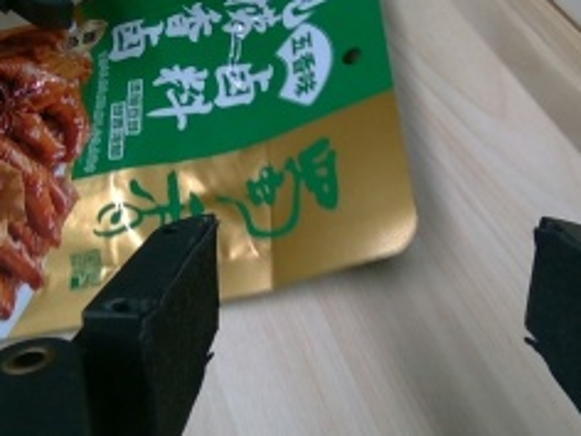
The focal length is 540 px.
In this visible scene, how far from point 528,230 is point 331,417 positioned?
0.086 meters

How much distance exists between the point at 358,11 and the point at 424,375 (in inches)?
5.35

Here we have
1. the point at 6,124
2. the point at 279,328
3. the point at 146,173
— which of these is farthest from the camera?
the point at 6,124

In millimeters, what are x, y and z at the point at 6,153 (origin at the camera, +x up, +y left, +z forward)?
(28, 122, 236)

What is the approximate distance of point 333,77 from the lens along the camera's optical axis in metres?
0.197

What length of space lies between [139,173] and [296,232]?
0.073m

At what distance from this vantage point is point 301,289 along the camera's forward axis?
185 millimetres

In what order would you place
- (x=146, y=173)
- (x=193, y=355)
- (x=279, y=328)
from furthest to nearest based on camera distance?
(x=146, y=173), (x=279, y=328), (x=193, y=355)

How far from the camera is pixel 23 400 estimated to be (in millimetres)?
62

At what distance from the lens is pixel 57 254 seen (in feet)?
0.693

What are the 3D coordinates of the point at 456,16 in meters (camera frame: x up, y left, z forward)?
(0.080, -0.066, 0.207)

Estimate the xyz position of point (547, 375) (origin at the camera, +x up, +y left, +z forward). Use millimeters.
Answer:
(-46, -75, 151)

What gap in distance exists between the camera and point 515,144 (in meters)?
0.180

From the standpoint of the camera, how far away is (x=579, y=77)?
0.182 m

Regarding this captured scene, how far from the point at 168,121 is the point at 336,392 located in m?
0.124

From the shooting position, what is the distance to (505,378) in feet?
0.507

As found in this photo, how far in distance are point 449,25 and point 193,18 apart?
0.111 metres

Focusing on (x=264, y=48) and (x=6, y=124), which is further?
(x=6, y=124)

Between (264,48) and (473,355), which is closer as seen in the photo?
(473,355)

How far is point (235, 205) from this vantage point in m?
0.197

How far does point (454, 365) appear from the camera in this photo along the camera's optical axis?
0.160 metres

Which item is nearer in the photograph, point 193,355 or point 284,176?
point 193,355

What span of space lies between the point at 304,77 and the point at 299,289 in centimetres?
8.1
